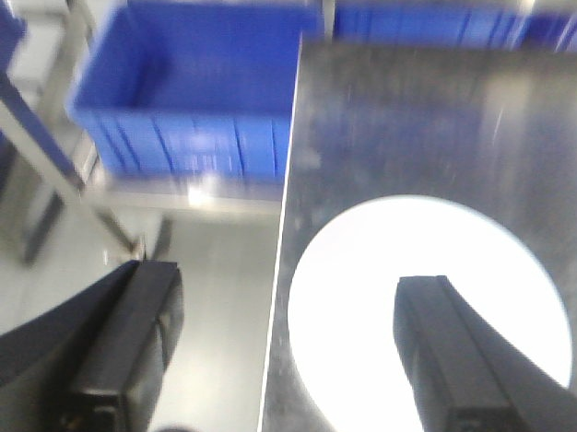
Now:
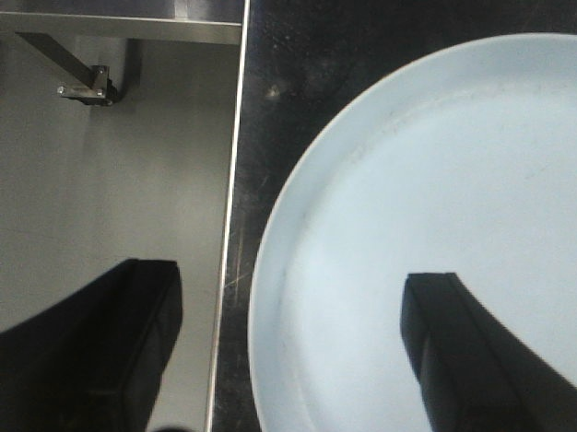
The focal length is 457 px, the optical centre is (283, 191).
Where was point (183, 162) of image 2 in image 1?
[198, 318]
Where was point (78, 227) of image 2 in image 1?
hidden
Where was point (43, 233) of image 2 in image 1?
hidden
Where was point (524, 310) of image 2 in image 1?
hidden
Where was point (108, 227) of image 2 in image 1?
hidden
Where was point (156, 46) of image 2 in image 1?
[185, 222]
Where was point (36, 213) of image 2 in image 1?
hidden
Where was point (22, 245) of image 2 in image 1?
hidden
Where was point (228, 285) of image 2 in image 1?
[275, 305]
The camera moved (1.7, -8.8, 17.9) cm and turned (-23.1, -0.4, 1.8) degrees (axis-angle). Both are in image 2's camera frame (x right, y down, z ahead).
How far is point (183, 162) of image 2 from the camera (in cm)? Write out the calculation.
Same point in image 1: (198, 318)
Lens distortion: small
Corrected for the turn = (198, 318) rotated by (23.1, 0.4, -1.8) degrees = (205, 133)
Parallax in y = 133 - 162 = -29 px
Pixels from centre = 133 - 191 = -58 px
Depth = (focal length * move down - pixels from centre * move ahead) / parallax = (457 * (-8.8) - (-58) * 17.9) / (-29) = (-4021.6 - (-1038.2)) / (-29) = -2983.4 / (-29) = 102.9 cm
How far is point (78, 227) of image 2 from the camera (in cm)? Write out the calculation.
Same point in image 1: hidden, so can't triangulate
Depth by eye: about 101.2 cm
